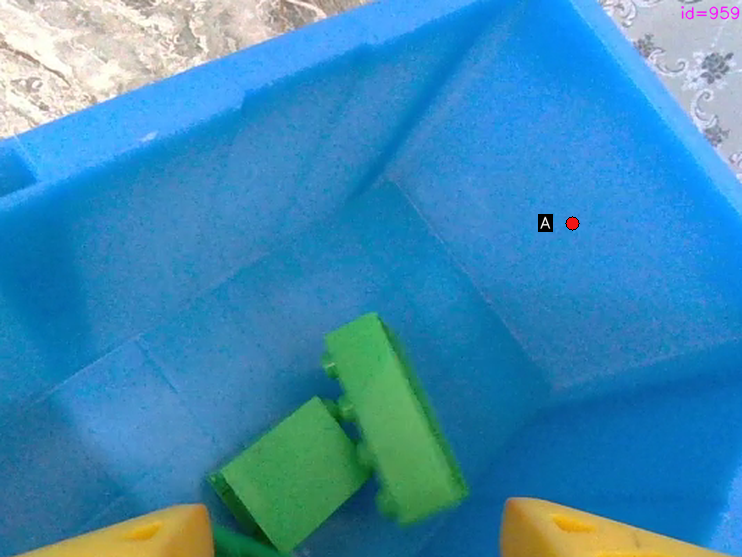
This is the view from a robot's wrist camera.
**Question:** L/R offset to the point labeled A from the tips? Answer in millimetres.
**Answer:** right by 80

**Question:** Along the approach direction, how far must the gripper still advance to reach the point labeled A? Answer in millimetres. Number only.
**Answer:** 123

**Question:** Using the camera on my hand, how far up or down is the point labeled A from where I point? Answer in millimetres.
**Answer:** up by 21

